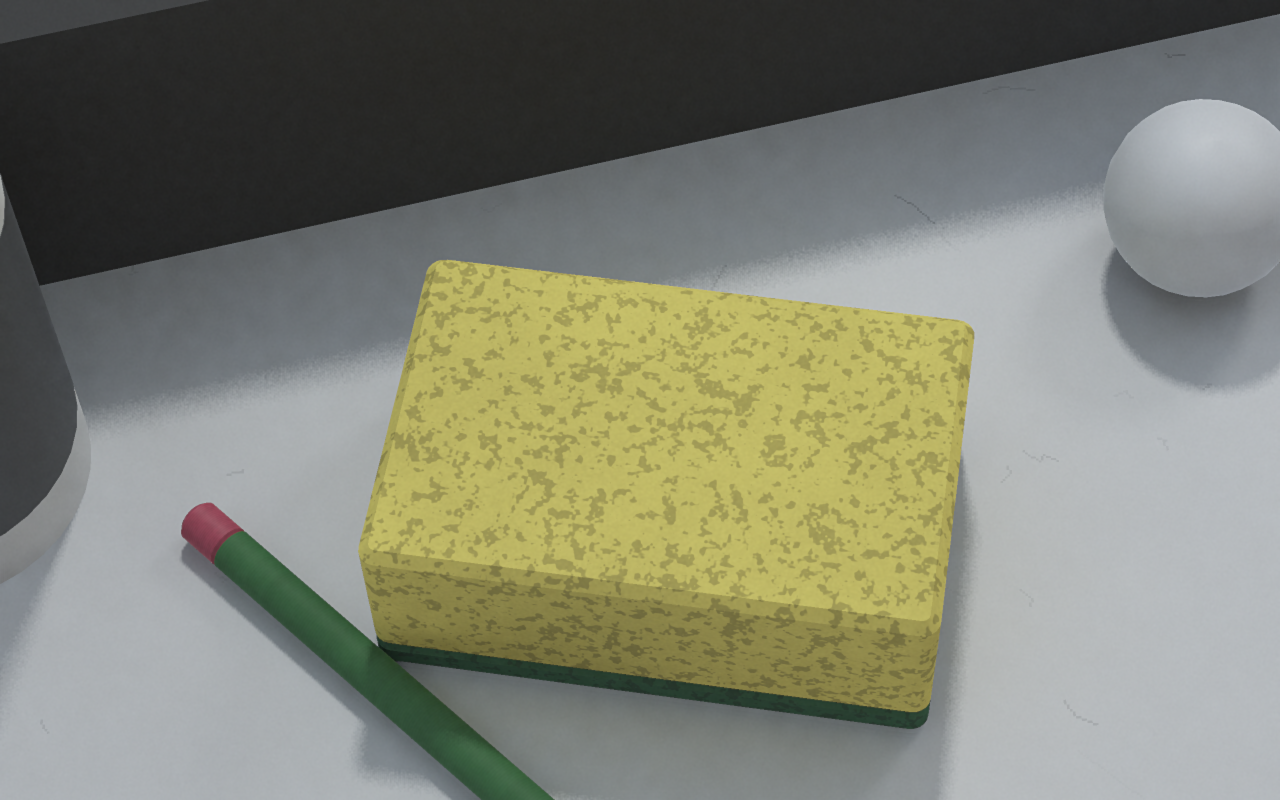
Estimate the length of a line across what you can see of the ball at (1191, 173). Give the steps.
True size: about 3.9 cm
Endpoints: (1191, 100), (1191, 296)
Apparent size = 296 - 100 = 196 px
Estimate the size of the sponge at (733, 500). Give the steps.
True size: about 10.4 cm
Endpoints: (380, 459), (951, 526)
Apparent size = sqrt((951 - 380)^2 + (526 - 459)^2) = 575 px
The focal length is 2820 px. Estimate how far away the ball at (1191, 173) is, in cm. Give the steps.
Distance = focal length * true size / apparent size = 2820 * 3.9 / 196 = 56.1 cm
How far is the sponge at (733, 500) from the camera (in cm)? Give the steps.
Distance = focal length * true size / apparent size = 2820 * 10.4 / 575 = 51.0 cm
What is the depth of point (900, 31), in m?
0.59
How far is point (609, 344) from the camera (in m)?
0.53
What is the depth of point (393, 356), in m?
0.58
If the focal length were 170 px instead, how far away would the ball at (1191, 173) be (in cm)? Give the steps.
Distance = focal length * true size / apparent size = 170 * 3.9 / 196 = 3.4 cm
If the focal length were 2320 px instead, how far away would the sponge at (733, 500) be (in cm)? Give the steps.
Distance = focal length * true size / apparent size = 2320 * 10.4 / 575 = 42.0 cm
